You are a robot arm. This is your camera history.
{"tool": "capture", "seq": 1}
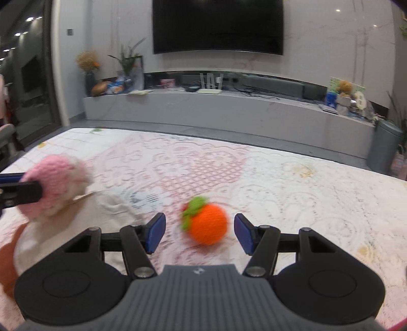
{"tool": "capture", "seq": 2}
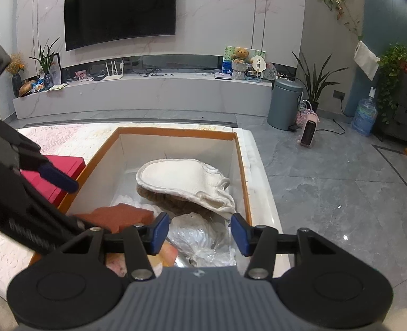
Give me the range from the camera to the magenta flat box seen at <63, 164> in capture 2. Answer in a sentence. The image puts the magenta flat box seen at <63, 164> in capture 2 at a depth of 23.2 centimeters.
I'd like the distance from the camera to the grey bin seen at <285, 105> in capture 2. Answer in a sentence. In camera coordinates, the grey bin seen at <285, 105> in capture 2 has a depth of 141.1 centimeters.
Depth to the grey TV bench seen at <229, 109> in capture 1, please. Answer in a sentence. The distance between the lens and the grey TV bench seen at <229, 109> in capture 1 is 144.9 centimeters.
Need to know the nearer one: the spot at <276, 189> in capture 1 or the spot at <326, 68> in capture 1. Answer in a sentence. Between the spot at <326, 68> in capture 1 and the spot at <276, 189> in capture 1, the nearer to the camera turns out to be the spot at <276, 189> in capture 1.
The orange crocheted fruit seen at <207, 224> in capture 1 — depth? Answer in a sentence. The orange crocheted fruit seen at <207, 224> in capture 1 appears at a camera distance of 17.1 centimeters.
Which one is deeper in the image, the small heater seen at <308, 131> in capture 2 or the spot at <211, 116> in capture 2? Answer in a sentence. Measured from the camera, the farther of the spot at <211, 116> in capture 2 and the small heater seen at <308, 131> in capture 2 is the spot at <211, 116> in capture 2.
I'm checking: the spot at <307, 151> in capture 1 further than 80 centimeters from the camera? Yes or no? Yes.
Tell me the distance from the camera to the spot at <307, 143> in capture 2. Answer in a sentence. The z-distance from the camera to the spot at <307, 143> in capture 2 is 129.1 centimeters.
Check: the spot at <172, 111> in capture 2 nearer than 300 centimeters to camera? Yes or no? Yes.
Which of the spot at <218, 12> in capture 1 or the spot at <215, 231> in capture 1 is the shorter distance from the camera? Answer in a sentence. Between the spot at <215, 231> in capture 1 and the spot at <218, 12> in capture 1, the nearer to the camera turns out to be the spot at <215, 231> in capture 1.
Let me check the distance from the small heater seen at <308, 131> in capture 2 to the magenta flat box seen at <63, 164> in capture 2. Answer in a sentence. The estimated distance from the magenta flat box seen at <63, 164> in capture 2 to the small heater seen at <308, 131> in capture 2 is 139.2 centimeters.
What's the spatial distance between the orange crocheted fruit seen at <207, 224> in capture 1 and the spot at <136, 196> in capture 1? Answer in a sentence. The spot at <136, 196> in capture 1 lies at a distance from the orange crocheted fruit seen at <207, 224> in capture 1 of about 12.1 centimeters.
